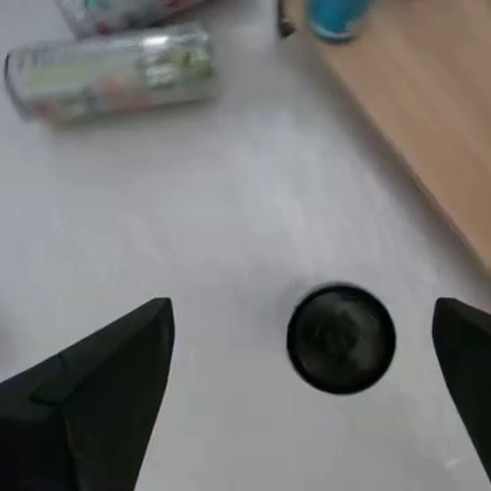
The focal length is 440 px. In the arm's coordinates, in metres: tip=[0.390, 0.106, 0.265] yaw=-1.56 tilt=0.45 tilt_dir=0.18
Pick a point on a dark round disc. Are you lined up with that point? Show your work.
Dark round disc: at (341, 326)
Where the gripper would land: (306, 300)
Gap right in the image ≈ 0.018 m
Gap up in the image ≈ -0.013 m
Image right, in the arm's axes = (cos(yaw), sin(yaw)) = (cos(-1.56), sin(-1.56)) = (0.011, -1.000)
Image up, in the arm's axes = (-sin(yaw), cos(yaw)) = (1.000, 0.011)
Move = gap right · image right + gap up · image up = 0.018 · (0.011, -1.000) + (-0.013) · (1.000, 0.011) = (-0.013, -0.018) m
Goal = tip + move = (0.390, 0.106) + (-0.013, -0.018) = (0.377, 0.088) m
Length of the move = √((-0.013)² + (-0.018)²) = 0.022 m
Lined up (within 0.02 m)? 0.022 ≥ 0.02, so no
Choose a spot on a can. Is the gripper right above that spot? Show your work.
Can: at (341, 25)
Where the gripper would land: (306, 300)
Gap right in the image ≈ 0.027 m
Gap up in the image ≈ 0.193 m
Image right, in the arm's axes = (cos(yaw), sin(yaw)) = (cos(-1.56), sin(-1.56)) = (0.011, -1.000)
Image up, in the arm's axes = (-sin(yaw), cos(yaw)) = (1.000, 0.011)
Move = gap right · image right + gap up · image up = 0.027 · (0.011, -1.000) + 0.193 · (1.000, 0.011) = (0.193, -0.025) m
Goal = tip + move = (0.390, 0.106) + (0.193, -0.025) = (0.583, 0.081) m
Length of the move = √(0.193² + (-0.025)²) = 0.195 m
Lined up (within 0.02 m)? 0.195 ≥ 0.02, so no
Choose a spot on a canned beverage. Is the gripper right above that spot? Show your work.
Canned beverage: at (147, 68)
Where the gripper would land: (306, 300)
Gap right in the image ≈ -0.120 m
Gap up in the image ≈ 0.172 m
Image right, in the arm's axes = (cos(yaw), sin(yaw)) = (cos(-1.56), sin(-1.56)) = (0.011, -1.000)
Image up, in the arm's axes = (-sin(yaw), cos(yaw)) = (1.000, 0.011)
Move = gap right · image right + gap up · image up = -0.120 · (0.011, -1.000) + 0.172 · (1.000, 0.011) = (0.171, 0.122) m
Goal = tip + move = (0.390, 0.106) + (0.171, 0.122) = (0.561, 0.228) m
Length of the move = √(0.171² + 0.122²) = 0.210 m
Lined up (within 0.02 m)? 0.210 ≥ 0.02, so no
